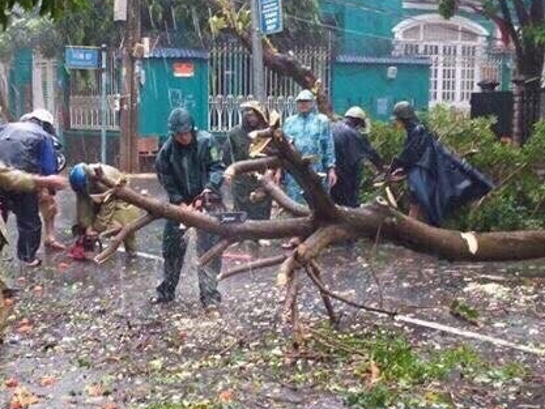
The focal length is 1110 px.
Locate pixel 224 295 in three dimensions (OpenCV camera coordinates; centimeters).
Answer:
(-40, 75, 908)

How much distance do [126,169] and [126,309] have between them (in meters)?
13.7

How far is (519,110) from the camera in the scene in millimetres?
16107

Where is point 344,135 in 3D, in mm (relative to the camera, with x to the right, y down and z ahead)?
(730, -706, 11335)

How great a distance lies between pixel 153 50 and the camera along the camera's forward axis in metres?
22.0

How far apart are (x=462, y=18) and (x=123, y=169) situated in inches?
382

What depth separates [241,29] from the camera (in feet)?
58.1

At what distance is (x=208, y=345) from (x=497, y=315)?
2.31 meters

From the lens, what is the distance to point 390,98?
24584 millimetres

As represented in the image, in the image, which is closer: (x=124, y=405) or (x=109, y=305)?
(x=124, y=405)

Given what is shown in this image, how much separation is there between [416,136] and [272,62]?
243 inches

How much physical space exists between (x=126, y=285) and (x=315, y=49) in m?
14.6

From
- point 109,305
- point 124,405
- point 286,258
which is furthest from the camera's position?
point 109,305

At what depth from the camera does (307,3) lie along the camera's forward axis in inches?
911

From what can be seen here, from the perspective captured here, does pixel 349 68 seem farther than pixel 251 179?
Yes

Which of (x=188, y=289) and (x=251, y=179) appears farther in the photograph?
(x=251, y=179)

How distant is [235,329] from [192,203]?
4.60 ft

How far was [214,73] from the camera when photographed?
22209 millimetres

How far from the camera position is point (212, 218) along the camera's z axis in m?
7.77

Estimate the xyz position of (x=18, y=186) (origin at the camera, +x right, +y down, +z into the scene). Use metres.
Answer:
(-1.73, -0.13, 7.46)

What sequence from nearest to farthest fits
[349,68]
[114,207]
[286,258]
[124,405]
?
[124,405] < [286,258] < [114,207] < [349,68]

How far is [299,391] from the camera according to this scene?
6.24 m

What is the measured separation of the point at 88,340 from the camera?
7.61 metres
